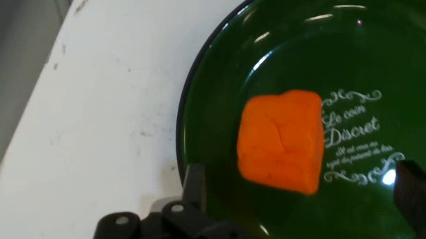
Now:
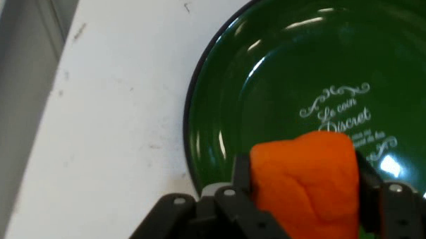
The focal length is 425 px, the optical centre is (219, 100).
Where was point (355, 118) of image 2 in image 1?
[361, 126]
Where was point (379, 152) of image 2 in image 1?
[384, 166]
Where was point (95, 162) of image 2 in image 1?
[83, 143]
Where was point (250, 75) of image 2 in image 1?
[254, 69]
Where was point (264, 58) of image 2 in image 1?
[271, 51]
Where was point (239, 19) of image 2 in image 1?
[249, 7]
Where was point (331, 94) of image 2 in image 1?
[339, 98]
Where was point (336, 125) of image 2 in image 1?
[340, 132]
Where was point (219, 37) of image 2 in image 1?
[226, 24]
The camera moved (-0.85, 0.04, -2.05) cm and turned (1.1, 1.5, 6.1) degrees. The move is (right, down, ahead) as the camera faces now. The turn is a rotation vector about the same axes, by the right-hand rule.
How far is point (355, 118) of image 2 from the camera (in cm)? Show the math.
Same point in image 1: (361, 126)
Lens distortion: small
With the camera's turn undone = (361, 126) rotated by (-1.1, -1.5, -6.1) degrees = (351, 119)
Shift in x = 351 - 355 = -4 px, too small to triangulate
Depth by eye: about 31.4 cm
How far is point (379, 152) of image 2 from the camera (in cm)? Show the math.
Same point in image 1: (384, 166)
Lens distortion: small
With the camera's turn undone = (384, 166) rotated by (-1.1, -1.5, -6.1) degrees = (378, 156)
Shift in y = 156 - 152 = 4 px, too small to triangulate
Depth by eye: about 30.6 cm
